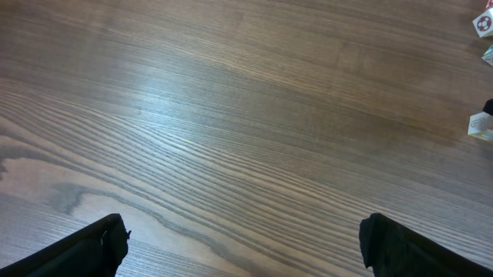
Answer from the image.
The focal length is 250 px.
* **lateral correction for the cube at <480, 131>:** right
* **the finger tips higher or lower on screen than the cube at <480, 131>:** lower
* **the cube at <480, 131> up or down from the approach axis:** down
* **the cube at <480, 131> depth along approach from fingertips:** 244 millimeters
